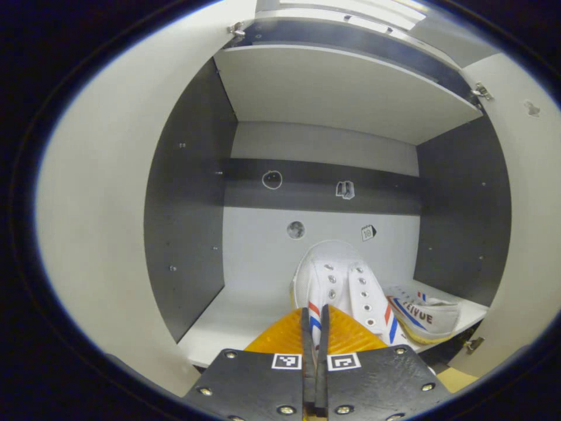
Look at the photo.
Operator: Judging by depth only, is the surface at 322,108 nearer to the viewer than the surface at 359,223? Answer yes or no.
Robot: Yes.
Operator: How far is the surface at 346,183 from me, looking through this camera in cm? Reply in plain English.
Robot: Close to 42.0 cm.
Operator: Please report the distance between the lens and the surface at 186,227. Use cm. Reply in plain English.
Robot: 24.4 cm, roughly.
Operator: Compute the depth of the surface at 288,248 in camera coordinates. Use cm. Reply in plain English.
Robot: It's about 42.5 cm away.
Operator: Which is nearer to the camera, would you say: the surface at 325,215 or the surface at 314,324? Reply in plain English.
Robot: The surface at 314,324 is closer to the camera.
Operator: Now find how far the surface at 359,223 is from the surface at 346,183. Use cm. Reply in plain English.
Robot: Somewhere around 11.5 cm.
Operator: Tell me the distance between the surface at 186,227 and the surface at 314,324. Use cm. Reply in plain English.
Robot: Close to 21.9 cm.
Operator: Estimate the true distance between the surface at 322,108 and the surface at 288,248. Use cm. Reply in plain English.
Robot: roughly 37.7 cm
